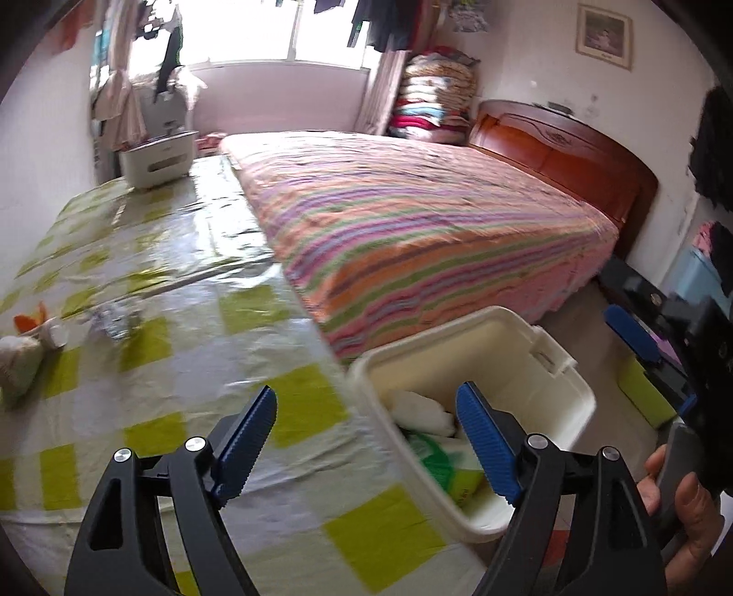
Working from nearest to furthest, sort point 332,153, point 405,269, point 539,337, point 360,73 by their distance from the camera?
point 539,337, point 405,269, point 332,153, point 360,73

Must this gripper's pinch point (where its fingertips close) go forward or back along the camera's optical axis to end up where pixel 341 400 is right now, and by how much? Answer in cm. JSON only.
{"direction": "forward", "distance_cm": 6.3}

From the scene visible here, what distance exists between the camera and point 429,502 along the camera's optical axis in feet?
0.460

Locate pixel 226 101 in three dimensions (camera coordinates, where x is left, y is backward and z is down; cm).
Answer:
(120.6, -169.6, -181.2)

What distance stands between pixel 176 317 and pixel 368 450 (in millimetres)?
209

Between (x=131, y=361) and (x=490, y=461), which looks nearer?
(x=490, y=461)

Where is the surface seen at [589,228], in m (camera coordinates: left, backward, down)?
(-0.975, -0.902, -0.363)

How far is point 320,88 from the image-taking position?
2046mm

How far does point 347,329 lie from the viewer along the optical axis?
31.9 cm

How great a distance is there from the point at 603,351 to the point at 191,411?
5.317 ft

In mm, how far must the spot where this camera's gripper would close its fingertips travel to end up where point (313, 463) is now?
72

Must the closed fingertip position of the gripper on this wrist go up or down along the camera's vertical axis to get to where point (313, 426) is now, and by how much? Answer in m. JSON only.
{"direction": "down", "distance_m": 0.042}

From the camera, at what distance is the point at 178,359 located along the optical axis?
19.2 centimetres

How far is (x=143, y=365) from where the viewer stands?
178 millimetres

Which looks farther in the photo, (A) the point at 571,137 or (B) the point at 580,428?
(A) the point at 571,137

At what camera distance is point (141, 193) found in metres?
0.468

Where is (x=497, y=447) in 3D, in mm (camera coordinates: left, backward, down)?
(-41, -74, 43)

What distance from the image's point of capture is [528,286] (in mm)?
645

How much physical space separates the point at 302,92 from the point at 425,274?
2.650m

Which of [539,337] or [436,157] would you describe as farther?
[436,157]

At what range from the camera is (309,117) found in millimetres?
2204

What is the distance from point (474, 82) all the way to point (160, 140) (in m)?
2.728

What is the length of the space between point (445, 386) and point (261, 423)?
0.252 metres

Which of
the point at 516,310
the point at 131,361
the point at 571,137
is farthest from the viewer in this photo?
the point at 571,137

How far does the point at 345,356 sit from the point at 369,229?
7.24 inches

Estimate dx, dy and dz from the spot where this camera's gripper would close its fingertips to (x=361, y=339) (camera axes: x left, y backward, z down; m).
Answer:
(0.005, -0.207, -0.001)

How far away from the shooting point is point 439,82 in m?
1.788
